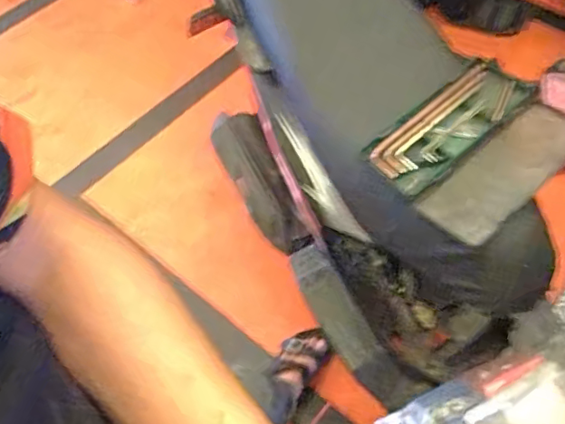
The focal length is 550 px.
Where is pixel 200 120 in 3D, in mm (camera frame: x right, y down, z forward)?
(-242, -275, 1681)

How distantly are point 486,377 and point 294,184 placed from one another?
474 mm

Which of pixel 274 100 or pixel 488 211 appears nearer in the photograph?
pixel 488 211

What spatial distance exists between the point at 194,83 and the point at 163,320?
68.81 inches

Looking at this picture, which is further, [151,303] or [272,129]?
[272,129]

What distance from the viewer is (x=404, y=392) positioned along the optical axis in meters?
1.028

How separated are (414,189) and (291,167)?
0.246 m

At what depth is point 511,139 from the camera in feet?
2.299

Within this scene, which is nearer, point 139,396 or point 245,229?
point 139,396

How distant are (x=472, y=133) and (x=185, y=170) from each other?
118.1 cm

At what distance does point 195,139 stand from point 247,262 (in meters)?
0.407

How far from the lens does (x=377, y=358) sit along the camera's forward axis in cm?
103.9

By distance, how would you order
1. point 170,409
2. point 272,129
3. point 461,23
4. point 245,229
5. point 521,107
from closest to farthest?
point 170,409 → point 521,107 → point 272,129 → point 245,229 → point 461,23

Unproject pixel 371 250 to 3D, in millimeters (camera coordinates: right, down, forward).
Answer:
(139, 60, 842)

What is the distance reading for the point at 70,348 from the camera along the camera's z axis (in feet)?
1.093

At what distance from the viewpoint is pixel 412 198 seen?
2.189 ft

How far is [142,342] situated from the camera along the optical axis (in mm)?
328

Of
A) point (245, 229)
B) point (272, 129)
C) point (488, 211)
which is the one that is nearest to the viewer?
point (488, 211)

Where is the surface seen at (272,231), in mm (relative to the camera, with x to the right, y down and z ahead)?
(-22, 44, 1248)

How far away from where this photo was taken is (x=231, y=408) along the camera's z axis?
319mm

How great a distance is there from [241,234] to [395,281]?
3.068 ft

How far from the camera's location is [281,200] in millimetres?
1200

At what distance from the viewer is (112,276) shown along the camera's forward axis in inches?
13.20
